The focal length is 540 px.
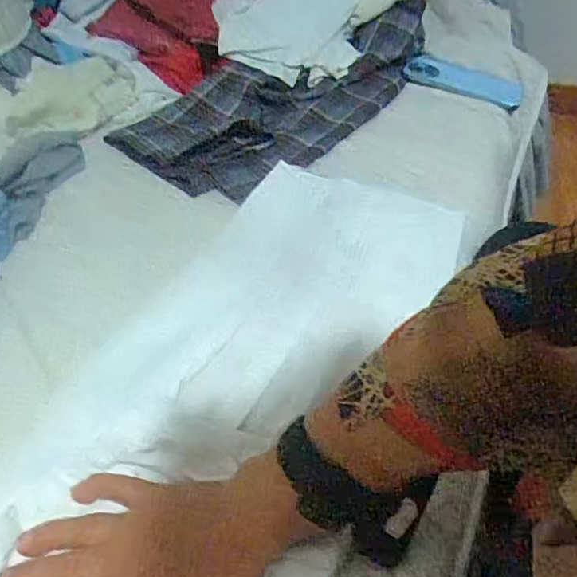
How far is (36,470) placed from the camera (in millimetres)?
375

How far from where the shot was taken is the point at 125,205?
57.5 cm

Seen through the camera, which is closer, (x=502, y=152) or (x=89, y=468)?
(x=89, y=468)

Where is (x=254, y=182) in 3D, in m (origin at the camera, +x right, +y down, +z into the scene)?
(-0.038, -0.121, 0.612)

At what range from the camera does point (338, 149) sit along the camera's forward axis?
663 millimetres

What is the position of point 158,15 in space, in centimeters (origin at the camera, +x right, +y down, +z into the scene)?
(-19.6, -41.1, 80.6)

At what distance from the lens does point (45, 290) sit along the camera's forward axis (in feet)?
1.632

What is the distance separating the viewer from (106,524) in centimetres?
34.9

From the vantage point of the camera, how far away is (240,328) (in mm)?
463

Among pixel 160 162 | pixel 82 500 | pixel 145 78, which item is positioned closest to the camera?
pixel 82 500

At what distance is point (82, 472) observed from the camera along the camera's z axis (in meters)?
0.377

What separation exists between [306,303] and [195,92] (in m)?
0.371

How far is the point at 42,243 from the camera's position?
53.4cm

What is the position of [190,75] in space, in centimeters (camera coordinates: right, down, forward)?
(-13.0, -28.4, 71.6)

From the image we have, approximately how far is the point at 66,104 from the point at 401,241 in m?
0.482

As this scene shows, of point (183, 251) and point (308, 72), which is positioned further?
point (308, 72)

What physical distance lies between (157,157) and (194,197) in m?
0.072

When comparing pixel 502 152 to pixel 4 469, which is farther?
pixel 502 152

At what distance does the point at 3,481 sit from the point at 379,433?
0.838 feet

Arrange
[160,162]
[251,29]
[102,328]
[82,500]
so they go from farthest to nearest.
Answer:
[251,29], [160,162], [102,328], [82,500]

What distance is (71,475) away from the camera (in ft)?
1.233

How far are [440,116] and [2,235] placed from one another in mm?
549

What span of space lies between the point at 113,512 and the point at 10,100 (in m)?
0.560
